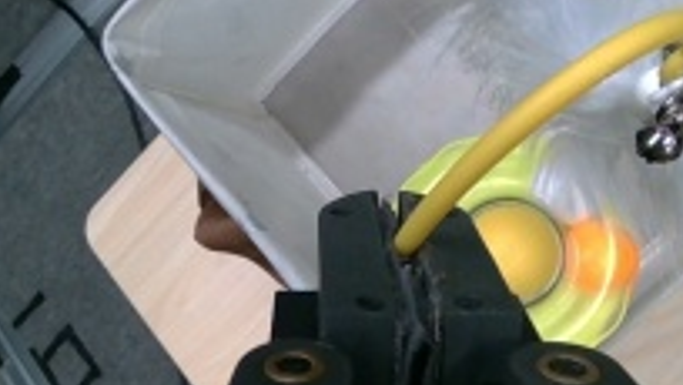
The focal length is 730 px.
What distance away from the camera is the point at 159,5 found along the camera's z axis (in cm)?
39.3

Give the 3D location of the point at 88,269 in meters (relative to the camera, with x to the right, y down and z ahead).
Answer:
(-0.476, 0.145, 1.351)

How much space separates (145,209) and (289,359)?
1.757 ft

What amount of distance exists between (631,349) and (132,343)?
103.5cm

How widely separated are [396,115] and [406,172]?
0.135 ft

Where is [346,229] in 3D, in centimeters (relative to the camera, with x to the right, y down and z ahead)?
(0.1, 0.6, 12.3)

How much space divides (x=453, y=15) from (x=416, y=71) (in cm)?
4.6

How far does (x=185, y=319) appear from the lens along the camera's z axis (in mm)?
571

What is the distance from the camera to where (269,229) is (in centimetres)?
35.4

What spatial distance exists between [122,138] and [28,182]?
23.1cm

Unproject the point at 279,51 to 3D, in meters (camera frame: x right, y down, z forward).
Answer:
(-0.045, -0.101, 0.527)

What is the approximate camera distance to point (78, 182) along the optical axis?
137.0 cm

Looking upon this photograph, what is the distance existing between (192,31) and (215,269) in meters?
0.205

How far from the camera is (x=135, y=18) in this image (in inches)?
15.24

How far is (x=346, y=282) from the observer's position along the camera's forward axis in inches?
3.69

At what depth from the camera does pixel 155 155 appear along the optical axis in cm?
59.0

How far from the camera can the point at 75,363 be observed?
1352 mm

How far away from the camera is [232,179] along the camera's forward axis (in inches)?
14.73
